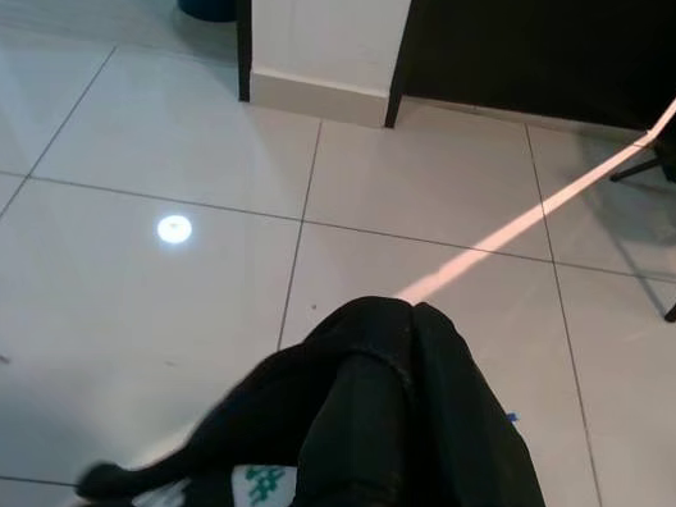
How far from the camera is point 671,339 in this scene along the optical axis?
3.231ft

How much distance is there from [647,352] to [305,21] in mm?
946

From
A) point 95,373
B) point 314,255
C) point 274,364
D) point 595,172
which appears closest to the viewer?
point 274,364

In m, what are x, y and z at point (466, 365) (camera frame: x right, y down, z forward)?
(0.019, 0.017, 0.077)

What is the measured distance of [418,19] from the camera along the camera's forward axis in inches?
41.49

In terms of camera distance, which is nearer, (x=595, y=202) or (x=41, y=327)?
(x=41, y=327)

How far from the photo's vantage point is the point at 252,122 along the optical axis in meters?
1.201

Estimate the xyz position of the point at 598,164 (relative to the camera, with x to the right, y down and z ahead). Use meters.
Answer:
(0.663, -0.226, 1.291)

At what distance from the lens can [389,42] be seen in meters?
1.096

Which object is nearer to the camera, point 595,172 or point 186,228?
point 186,228

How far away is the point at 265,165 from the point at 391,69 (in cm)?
34.7

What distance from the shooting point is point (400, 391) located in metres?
0.074

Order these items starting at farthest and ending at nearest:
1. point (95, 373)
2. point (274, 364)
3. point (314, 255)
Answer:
1. point (314, 255)
2. point (95, 373)
3. point (274, 364)

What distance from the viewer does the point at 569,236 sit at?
112.2cm

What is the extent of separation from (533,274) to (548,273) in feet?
0.120

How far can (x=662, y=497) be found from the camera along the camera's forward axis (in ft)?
2.642

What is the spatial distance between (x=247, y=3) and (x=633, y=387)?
3.437 feet

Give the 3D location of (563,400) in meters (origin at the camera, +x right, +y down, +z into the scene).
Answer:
(0.397, 0.258, 0.885)

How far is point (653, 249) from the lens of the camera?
1.132 m

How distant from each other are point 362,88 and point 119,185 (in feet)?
1.835

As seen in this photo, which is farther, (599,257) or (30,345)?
(599,257)

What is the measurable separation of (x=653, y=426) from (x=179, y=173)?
1.009 meters

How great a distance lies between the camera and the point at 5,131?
3.541 ft
